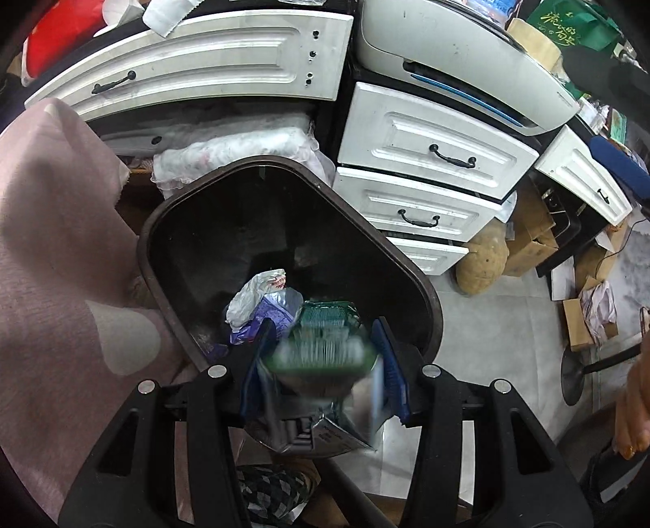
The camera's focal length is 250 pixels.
Tell me how far into the scene the surface at (120, 271) sits, measured from the camera. Measure in cm.
Answer: 16.4 centimetres.
Tell which is farther away: the surface at (397, 384) or the surface at (449, 262).
Answer: The surface at (449, 262).
How far away from the viewer does the surface at (266, 382) sit (cm)?
Answer: 8.6 centimetres.
Which has the larger distance to the camera, the surface at (283, 262) or the surface at (367, 470)?
Answer: The surface at (367, 470).
what is distance of the surface at (179, 191) to the camera
Measure in cm.
Answer: 24.1 centimetres.
